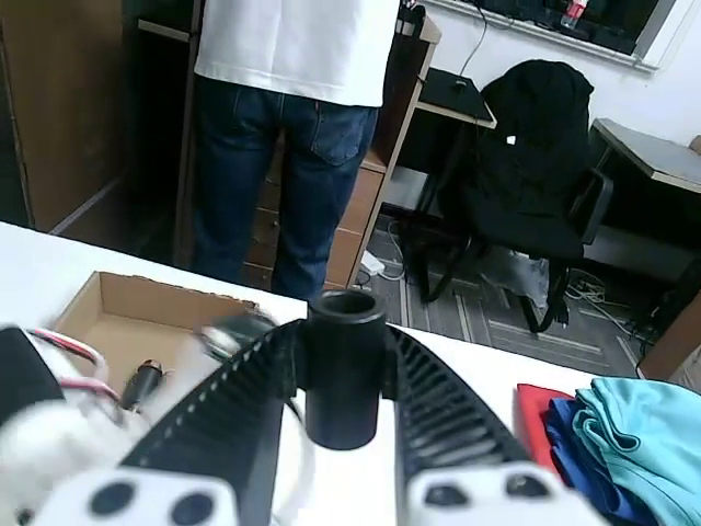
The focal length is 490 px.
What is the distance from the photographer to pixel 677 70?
2003 mm

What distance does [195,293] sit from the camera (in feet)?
1.54

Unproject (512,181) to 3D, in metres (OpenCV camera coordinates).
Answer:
(0.577, -0.312, 1.880)

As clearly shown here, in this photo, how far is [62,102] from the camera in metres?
1.18

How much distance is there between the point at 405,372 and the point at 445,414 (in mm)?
18

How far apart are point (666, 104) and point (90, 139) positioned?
217.5 centimetres

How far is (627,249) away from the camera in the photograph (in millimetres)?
2391

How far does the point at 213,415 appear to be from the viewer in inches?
3.76

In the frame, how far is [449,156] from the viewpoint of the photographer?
1.90 metres

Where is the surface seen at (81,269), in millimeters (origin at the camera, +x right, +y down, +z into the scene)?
(-298, 6, 530)

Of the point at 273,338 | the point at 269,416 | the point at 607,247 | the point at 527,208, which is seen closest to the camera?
the point at 269,416

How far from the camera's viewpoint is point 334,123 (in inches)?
33.81

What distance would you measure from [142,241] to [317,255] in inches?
37.34

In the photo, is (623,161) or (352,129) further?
(623,161)

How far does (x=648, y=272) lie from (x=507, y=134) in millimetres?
1192

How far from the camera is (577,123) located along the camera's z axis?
1837mm

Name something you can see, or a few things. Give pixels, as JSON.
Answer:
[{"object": "sleeve", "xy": [345, 312]}]

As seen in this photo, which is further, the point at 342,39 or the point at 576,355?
the point at 576,355
